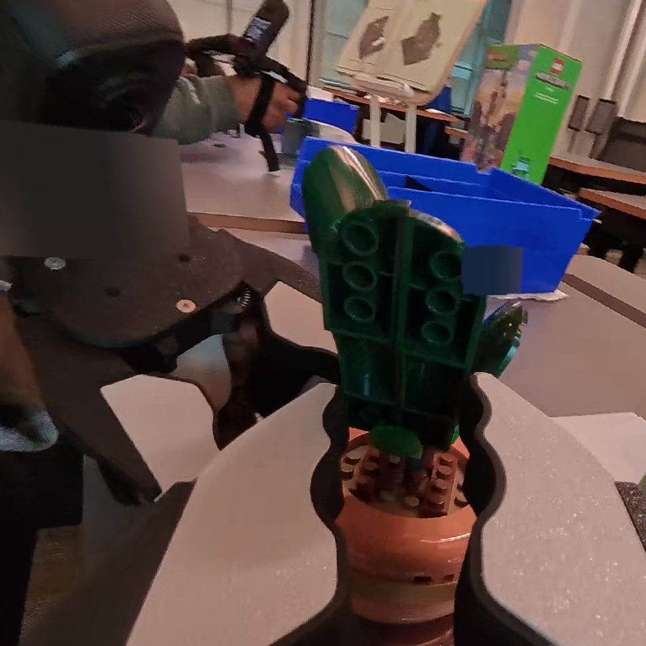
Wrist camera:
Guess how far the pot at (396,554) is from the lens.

Roughly 13.6 cm from the viewpoint.

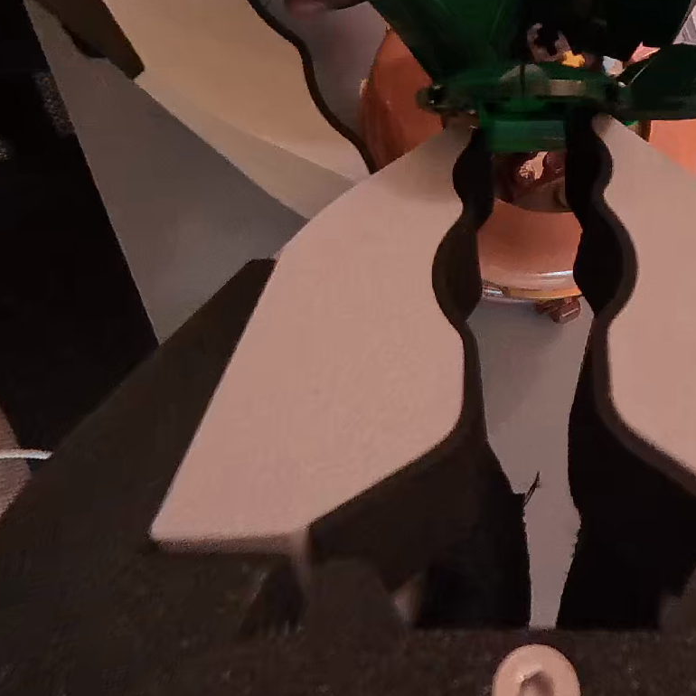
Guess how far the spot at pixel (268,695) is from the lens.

Roughly 5.8 cm from the viewpoint.

